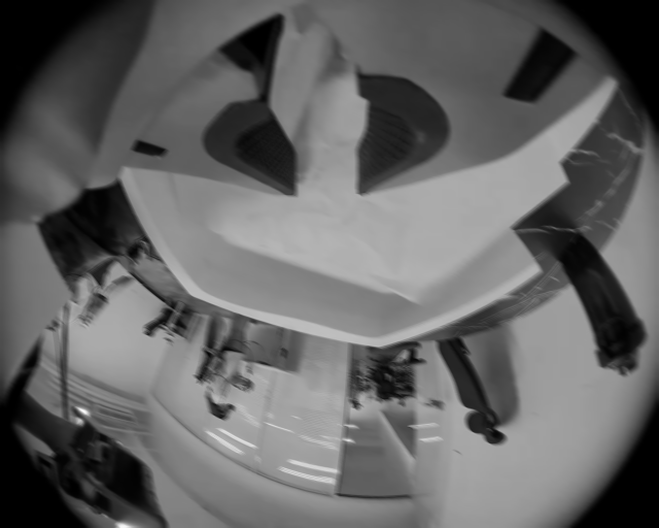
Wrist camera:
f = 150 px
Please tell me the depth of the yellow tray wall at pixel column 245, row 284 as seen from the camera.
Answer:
181 mm
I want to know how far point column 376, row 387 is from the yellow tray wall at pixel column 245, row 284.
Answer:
4730 mm
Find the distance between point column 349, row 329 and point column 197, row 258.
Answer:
205 mm
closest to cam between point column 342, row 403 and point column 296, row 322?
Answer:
point column 296, row 322
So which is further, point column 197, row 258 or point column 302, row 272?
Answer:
point column 302, row 272
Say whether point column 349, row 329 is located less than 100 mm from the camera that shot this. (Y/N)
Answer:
N
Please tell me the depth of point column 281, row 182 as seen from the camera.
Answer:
81 mm
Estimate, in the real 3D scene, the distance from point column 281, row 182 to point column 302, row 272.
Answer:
145 mm
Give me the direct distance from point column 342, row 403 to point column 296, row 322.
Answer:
2438 mm
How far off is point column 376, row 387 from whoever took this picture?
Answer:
3400 mm
